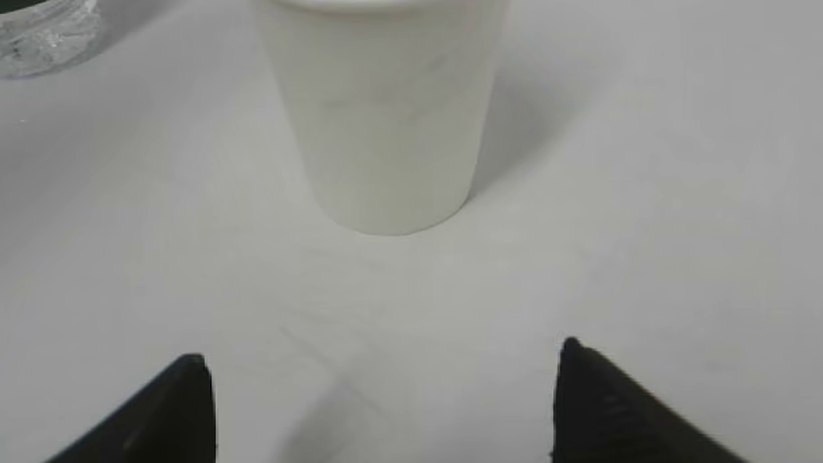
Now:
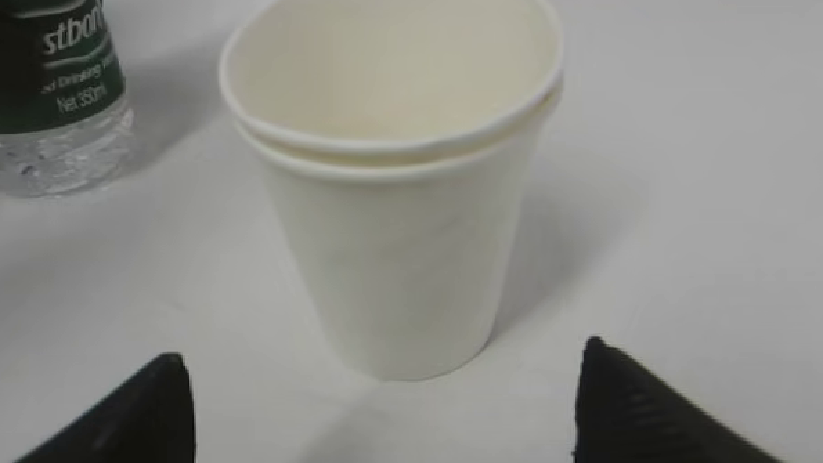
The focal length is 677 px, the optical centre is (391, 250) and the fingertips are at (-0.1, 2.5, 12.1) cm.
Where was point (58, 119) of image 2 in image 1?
[15, 2]
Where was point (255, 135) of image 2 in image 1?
out of view
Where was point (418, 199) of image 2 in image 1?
[409, 32]
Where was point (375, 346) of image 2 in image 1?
[363, 200]
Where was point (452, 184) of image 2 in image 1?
[441, 16]
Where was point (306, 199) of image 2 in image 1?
[300, 37]
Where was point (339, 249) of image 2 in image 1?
[331, 93]
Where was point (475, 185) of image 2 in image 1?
[461, 19]
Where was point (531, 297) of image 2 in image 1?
[507, 162]
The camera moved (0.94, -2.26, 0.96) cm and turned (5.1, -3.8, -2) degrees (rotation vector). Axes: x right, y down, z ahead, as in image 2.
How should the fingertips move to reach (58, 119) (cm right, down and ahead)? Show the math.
In image 1: (15, 2)
Lens distortion: small
Corrected for the turn = (15, 2) rotated by (-5.1, 3.8, 2) degrees = (88, 64)
Disparity in y = 64 − 119 = -55 px
Pixels from centre = 64 − 250 = -186 px
Depth = (focal length × move down − pixels from centre × move ahead) / disparity = (677 × (-2.26) − (-186) × 0.96) / (-55) = (-1530.02 − (-178.56)) / (-55) = -1351.46 / (-55) = 24.6 cm
Right of the camera ≈ -11.9 cm
Down from the camera ≈ -4.7 cm
From the fingertips = (right, down, depth) − fingertips = (-11.9, -4.7, 24.6) − (-0.1, 2.5, 12.1) = (-11.8, -7.2, 12.5) cm
Between the fingers? no
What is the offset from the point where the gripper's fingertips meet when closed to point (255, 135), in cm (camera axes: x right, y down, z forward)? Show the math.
In image 1: out of view, so can't triangulate
Depth ≈ 13.6 cm
Right of the camera = (x − centre x) × depth / focal length = (255 − 391) × 13.6 / 677 = -2.7 cm
Down from the camera = (y − centre y) × depth / focal length = (135 − 250) × 13.6 / 677 = -2.3 cm
From the fingertips = (right, down, depth) − fingertips = (-2.7, -2.3, 13.6) − (-0.1, 2.5, 12.1) = (-2.6, -4.8, 1.5) cm
Between the fingers? no
